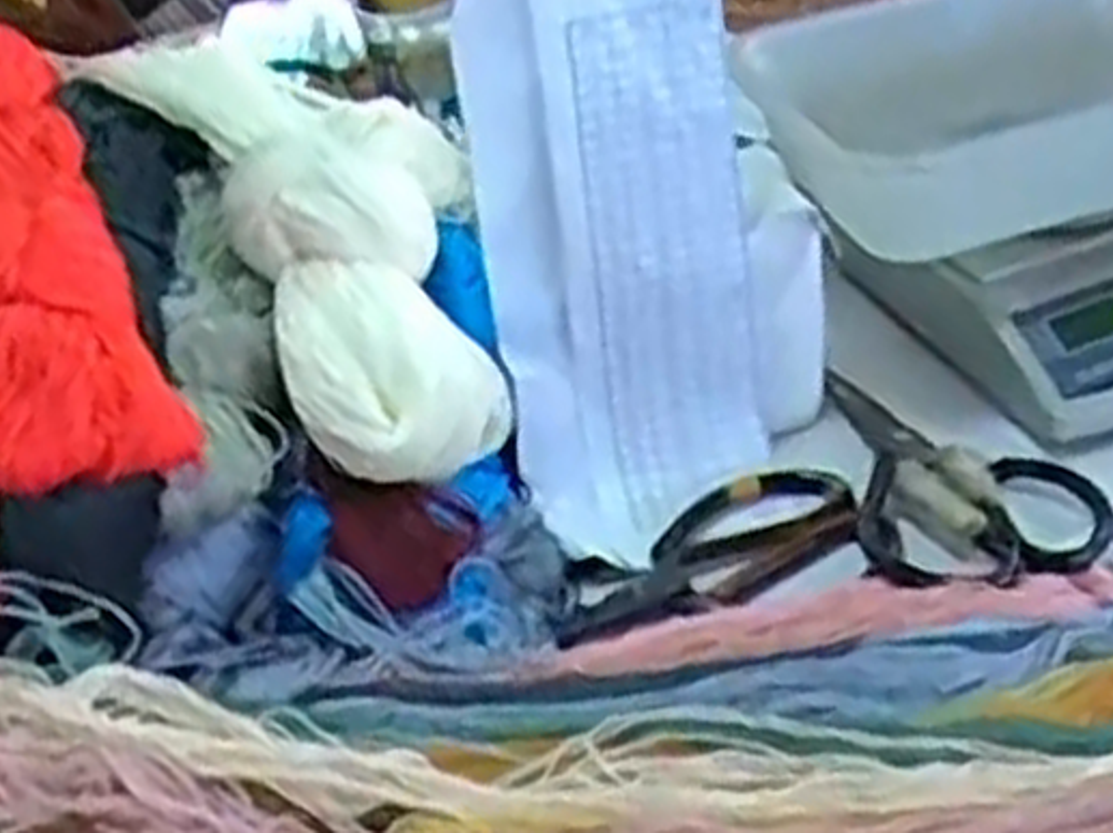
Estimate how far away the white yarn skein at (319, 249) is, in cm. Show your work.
Endpoints: (215, 38), (489, 456)
Physical size ≈ 21.6 cm
Size in the image = √((489 − 215)² + (456 − 38)²) = 500 px
Focal length ≈ 1650 px
Distance = focal length × physical size ÷ size in the image = 1650 × 21.6 ÷ 500 = 71.3 cm
